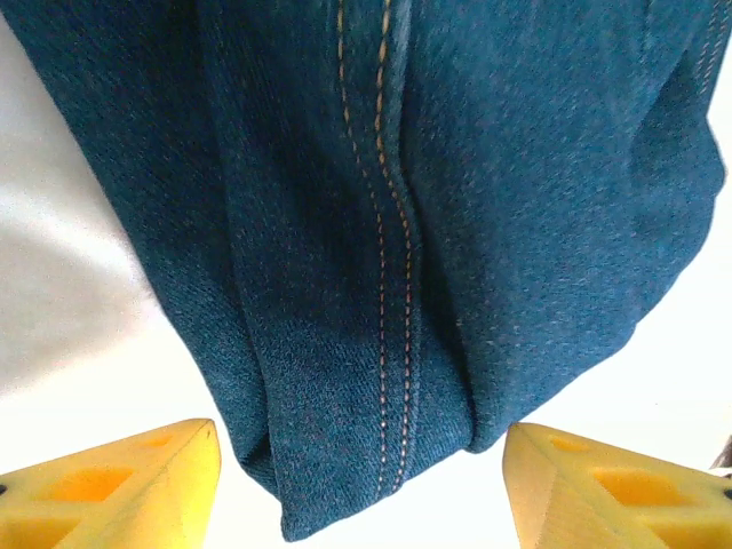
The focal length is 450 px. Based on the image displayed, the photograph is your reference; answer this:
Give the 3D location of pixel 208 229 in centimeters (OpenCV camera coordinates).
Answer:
(-3.4, -1.1, 10.2)

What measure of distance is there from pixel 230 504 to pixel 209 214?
9.2cm

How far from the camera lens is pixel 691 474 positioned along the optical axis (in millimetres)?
69

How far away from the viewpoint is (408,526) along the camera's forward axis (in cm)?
19.4

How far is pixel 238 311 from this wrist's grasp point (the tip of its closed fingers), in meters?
0.042

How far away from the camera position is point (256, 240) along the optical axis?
101 mm

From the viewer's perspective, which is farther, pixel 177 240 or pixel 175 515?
pixel 177 240

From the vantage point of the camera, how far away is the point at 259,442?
0.120m

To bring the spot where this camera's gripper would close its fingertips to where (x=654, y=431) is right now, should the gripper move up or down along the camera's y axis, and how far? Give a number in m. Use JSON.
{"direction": "down", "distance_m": 0.084}

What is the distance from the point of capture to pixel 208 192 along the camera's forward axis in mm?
100

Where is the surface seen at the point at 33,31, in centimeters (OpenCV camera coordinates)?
(-5.7, -4.4, 7.9)

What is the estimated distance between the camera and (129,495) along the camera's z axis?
6.2cm

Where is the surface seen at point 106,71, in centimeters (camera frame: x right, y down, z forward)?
(-4.8, -3.9, 8.5)

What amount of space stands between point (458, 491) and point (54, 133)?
20.5 centimetres

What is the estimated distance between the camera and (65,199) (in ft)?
0.300

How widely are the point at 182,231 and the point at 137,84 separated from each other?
0.031 meters

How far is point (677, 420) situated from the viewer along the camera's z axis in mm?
368

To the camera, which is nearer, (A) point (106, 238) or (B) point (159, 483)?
(B) point (159, 483)

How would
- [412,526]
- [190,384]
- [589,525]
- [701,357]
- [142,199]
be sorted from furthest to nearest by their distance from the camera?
[701,357] → [412,526] → [190,384] → [142,199] → [589,525]

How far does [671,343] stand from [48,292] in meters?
0.359

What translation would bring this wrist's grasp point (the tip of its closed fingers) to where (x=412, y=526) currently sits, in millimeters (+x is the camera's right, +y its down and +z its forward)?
(23, 75, 102)

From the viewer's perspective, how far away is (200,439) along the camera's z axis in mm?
83

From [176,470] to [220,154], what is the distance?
0.205 feet

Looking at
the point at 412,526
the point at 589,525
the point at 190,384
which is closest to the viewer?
the point at 589,525

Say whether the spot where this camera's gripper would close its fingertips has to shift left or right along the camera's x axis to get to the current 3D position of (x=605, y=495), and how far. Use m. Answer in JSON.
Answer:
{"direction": "right", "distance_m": 0.034}

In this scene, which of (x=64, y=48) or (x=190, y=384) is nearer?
(x=64, y=48)

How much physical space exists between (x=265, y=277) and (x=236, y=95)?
0.039m
